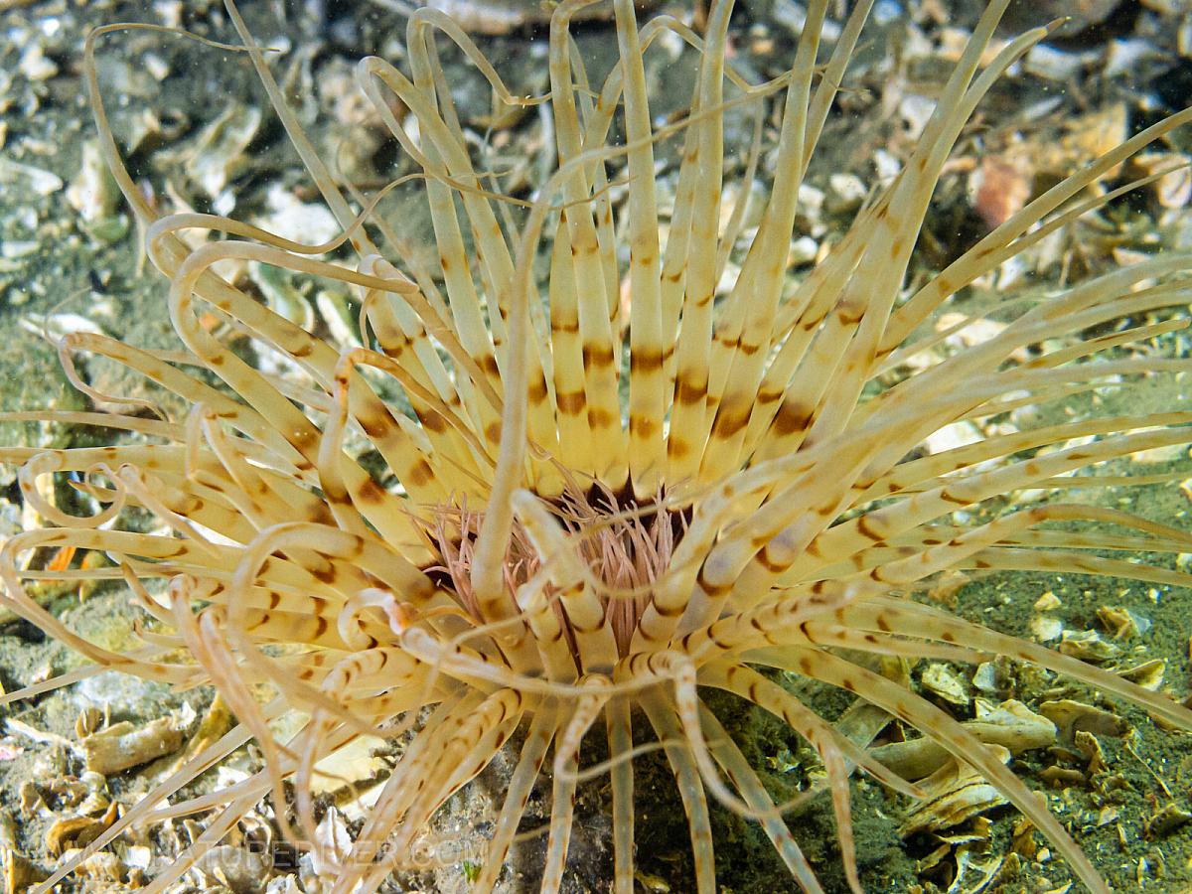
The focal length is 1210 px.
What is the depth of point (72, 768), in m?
0.198
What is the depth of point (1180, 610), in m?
0.186
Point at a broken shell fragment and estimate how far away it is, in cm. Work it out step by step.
Pixel: (983, 727)
Opposite edges: (878, 761), (1048, 720)
Apparent size = √((1048 − 878)² + (761 − 720)²) = 175 px
Real size ≈ 2.4 cm
Distance from the camera = focal length × real size ÷ apparent size = 1210 × 2.4 ÷ 175 = 16.6 cm
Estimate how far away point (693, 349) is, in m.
0.171
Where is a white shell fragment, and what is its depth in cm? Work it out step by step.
Pixel: (954, 798)
Opposite edges: (900, 829), (1008, 759)
Apparent size = √((1008 − 900)² + (829 − 759)²) = 129 px
Real size ≈ 1.7 cm
Distance from the camera = focal length × real size ÷ apparent size = 1210 × 1.7 ÷ 129 = 15.9 cm
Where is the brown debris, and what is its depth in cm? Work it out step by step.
Pixel: (130, 745)
Opposite edges: (85, 756), (181, 732)
Apparent size = √((181 − 85)² + (756 − 732)²) = 99 px
Real size ≈ 1.6 cm
Distance from the camera = focal length × real size ÷ apparent size = 1210 × 1.6 ÷ 99 = 19.6 cm
